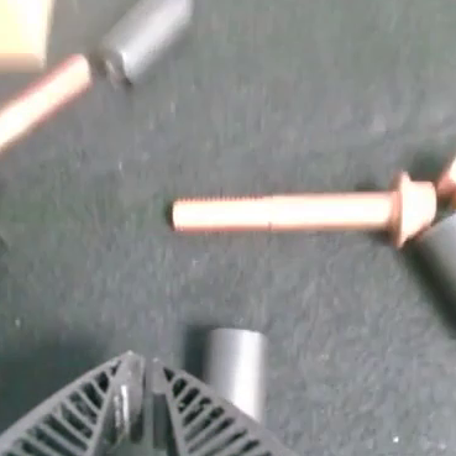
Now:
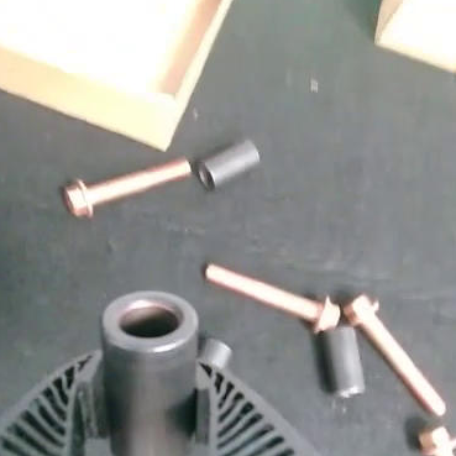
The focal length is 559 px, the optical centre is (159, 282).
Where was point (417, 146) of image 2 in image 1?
out of view
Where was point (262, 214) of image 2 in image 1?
[234, 88]
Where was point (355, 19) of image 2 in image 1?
out of view
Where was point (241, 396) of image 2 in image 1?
on the gripper
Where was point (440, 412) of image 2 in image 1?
out of view
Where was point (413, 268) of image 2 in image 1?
out of view
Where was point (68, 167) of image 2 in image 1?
out of view
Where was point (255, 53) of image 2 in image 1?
out of view
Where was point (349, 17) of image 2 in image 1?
out of view
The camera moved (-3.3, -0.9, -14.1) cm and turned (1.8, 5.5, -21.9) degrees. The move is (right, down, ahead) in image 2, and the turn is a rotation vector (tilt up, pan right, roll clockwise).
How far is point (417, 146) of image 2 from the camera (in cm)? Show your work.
Same point in image 1: out of view, so can't triangulate
Estimated depth ≈ 38.0 cm
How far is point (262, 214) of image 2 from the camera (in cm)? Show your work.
Same point in image 1: (234, 88)
Lens distortion: small
Corrected for the turn = (234, 88) rotated by (-1.8, -5.5, 21.9) degrees = (243, 140)
Parallax in y = 140 - 214 = -74 px
Pixels from centre = 140 - 282 = -142 px
Depth = (focal length · move down - pixels from centre · move ahead) / parallax = (559 · (-0.9) - (-142) · (-14.1)) / (-74) = (-503.1 - 2002.2) / (-74) = -2505.3 / (-74) = 33.9 cm
